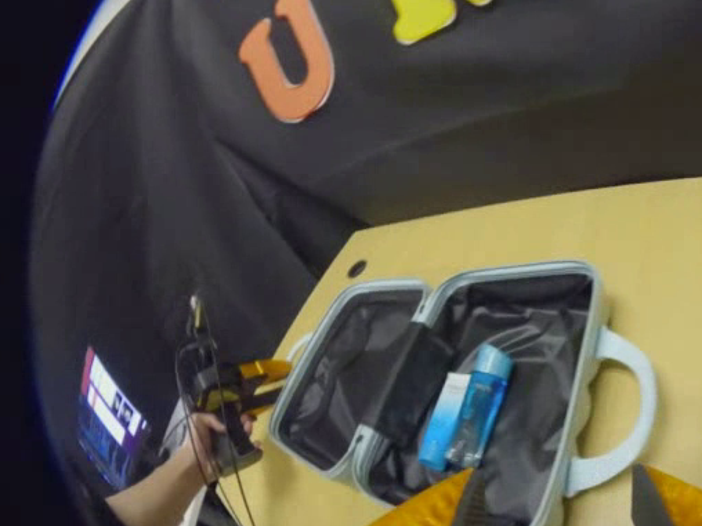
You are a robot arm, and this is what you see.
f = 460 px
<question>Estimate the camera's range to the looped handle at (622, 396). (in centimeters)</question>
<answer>About 38 cm.</answer>
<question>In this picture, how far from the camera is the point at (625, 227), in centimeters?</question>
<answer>About 58 cm.</answer>
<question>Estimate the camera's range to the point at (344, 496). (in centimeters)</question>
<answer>About 55 cm.</answer>
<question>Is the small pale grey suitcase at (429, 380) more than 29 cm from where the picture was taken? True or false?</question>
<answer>True.</answer>
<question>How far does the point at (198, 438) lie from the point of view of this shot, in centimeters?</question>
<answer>About 55 cm.</answer>
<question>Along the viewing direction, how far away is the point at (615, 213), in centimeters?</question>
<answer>About 61 cm.</answer>
